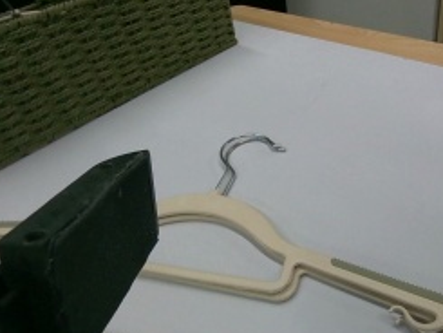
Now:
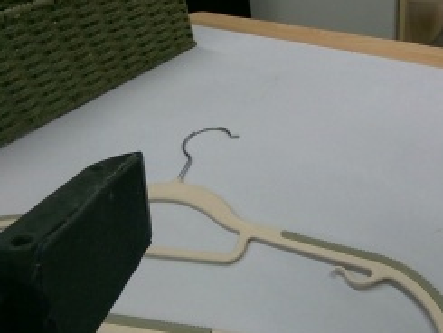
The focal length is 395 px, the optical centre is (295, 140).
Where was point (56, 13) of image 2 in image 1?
[98, 11]
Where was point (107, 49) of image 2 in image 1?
[148, 48]
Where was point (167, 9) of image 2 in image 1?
[210, 6]
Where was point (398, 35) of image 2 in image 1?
[438, 32]
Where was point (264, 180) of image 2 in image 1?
[315, 203]
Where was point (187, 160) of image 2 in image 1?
[225, 171]
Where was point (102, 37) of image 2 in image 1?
[143, 35]
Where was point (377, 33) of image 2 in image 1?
[416, 31]
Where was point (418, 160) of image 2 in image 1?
out of view
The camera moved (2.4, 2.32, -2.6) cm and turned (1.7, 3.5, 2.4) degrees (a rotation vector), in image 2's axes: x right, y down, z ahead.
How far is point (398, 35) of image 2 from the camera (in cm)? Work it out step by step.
In image 1: (438, 32)
Lens distortion: small
Corrected for the turn = (438, 32) rotated by (-1.7, -3.5, -2.4) degrees = (406, 41)
Shift in x = 406 - 398 = 8 px, too small to triangulate
Depth ≈ 155.7 cm
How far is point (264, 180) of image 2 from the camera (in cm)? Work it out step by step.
In image 1: (315, 203)
Lens distortion: small
Corrected for the turn = (315, 203) rotated by (-1.7, -3.5, -2.4) degrees = (294, 215)
Shift in y = 215 - 180 = 35 px
Pixels from centre = 215 - 140 = 75 px
Depth = (focal length * move down - pixels from centre * move ahead) / shift = (395 * 2.32 - 75 * (-2.6)) / 35 = (916.4 - (-195)) / 35 = 1111.4 / 35 = 31.8 cm
